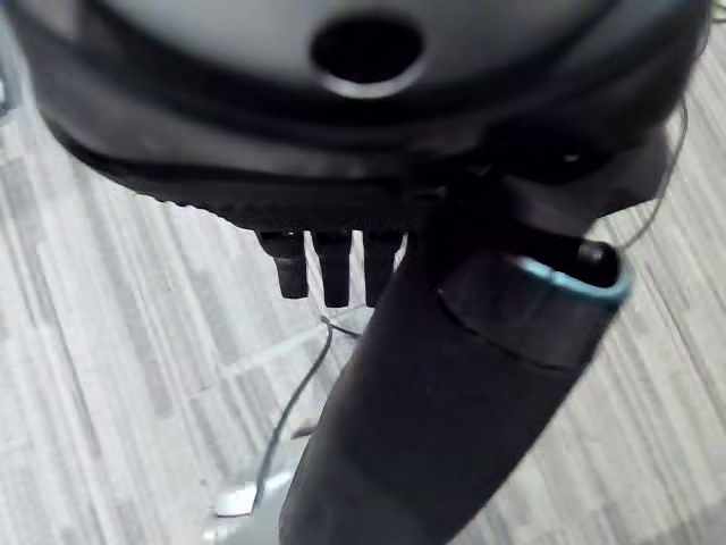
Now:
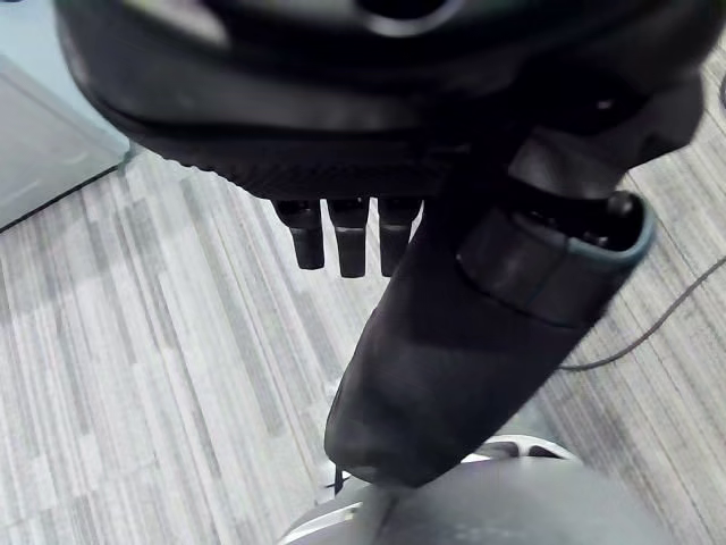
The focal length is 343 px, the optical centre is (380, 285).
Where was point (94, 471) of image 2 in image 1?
out of view
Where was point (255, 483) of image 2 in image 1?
[139, 464]
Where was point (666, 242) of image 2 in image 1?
hidden
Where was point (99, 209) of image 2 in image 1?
out of view
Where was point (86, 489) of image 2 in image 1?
out of view
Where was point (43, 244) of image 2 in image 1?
out of view
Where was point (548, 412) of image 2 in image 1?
hidden
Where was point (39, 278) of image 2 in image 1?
out of view
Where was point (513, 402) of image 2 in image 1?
on the gripper
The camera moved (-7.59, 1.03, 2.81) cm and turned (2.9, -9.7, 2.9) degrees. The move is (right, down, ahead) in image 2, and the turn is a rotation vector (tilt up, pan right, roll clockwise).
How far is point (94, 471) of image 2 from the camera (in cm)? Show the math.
In image 1: out of view, so can't triangulate
Depth: about 70.7 cm
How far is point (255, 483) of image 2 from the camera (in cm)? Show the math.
In image 1: (139, 464)
Lens distortion: small
Corrected for the turn = (139, 464) rotated by (-2.9, 9.7, -2.9) degrees = (221, 478)
Shift in x = 221 - 255 = -34 px
Pixels from centre = 221 - 380 = -159 px
Depth = (focal length * move right - pixels from centre * move ahead) / shift = (343 * (-7.59) - (-159) * 2.81) / (-34) = (-2603.37 - (-446.79)) / (-34) = -2156.58 / (-34) = 63.4 cm
